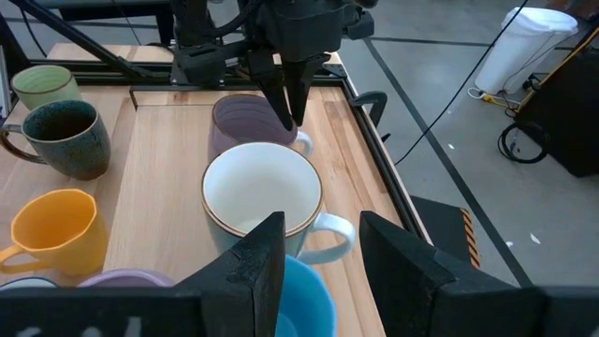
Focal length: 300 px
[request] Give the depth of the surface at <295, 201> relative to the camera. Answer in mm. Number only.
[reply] 238
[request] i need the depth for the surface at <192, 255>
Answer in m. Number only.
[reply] 0.314
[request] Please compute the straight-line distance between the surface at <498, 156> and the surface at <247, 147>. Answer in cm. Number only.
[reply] 220.2
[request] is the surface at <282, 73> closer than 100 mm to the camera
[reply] no
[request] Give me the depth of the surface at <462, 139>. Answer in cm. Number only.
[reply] 205.8
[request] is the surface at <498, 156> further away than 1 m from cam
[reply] yes
